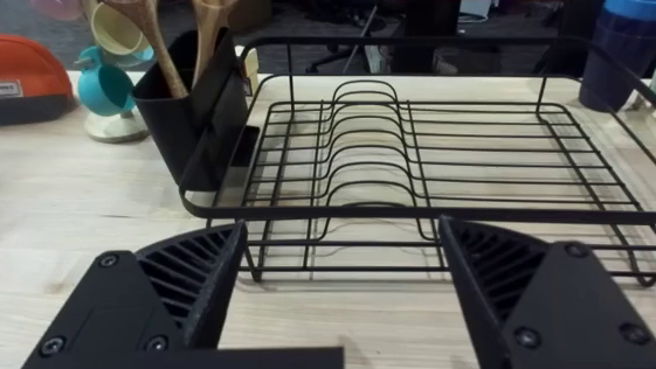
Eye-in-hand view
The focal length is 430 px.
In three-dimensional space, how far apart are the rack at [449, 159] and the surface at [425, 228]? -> Approximately 0.115 meters
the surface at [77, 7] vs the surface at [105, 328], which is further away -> The surface at [77, 7]
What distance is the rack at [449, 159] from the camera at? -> Approximately 0.469 meters
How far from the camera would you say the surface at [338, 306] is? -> Approximately 0.329 meters
